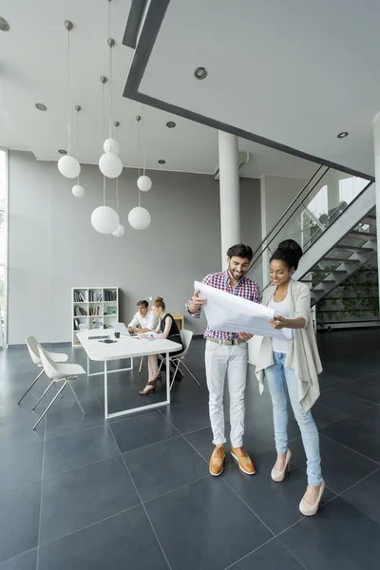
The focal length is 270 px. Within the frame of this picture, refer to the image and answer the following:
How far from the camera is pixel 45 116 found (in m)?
5.54

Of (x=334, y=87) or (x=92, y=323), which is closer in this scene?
(x=334, y=87)

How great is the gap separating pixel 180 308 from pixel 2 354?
4673 millimetres

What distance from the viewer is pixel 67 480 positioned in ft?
6.79

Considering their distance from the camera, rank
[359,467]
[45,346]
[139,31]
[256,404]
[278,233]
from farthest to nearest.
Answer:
[45,346], [278,233], [256,404], [359,467], [139,31]

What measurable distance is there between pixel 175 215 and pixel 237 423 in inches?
282

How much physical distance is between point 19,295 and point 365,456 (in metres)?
7.91

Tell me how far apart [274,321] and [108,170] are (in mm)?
2753

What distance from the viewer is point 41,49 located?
159 inches

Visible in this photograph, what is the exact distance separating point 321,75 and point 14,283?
781cm

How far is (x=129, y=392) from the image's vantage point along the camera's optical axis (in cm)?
383

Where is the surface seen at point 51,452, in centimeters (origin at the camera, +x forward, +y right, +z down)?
(244, -124, 151)

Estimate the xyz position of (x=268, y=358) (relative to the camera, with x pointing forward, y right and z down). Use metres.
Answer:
(1.83, 0.53, 0.50)

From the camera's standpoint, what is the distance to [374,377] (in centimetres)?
432

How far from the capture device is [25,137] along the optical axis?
6.29m

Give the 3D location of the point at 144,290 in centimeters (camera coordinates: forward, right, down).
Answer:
(815, -136, 16)

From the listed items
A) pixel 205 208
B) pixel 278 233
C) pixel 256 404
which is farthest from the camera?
pixel 205 208

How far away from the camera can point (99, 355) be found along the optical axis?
3.04 metres

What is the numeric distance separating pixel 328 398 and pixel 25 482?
3378mm

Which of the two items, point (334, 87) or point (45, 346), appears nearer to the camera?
point (334, 87)

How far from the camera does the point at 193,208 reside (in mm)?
8578

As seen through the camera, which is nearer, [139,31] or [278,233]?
[139,31]

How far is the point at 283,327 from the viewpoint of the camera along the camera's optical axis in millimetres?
1476
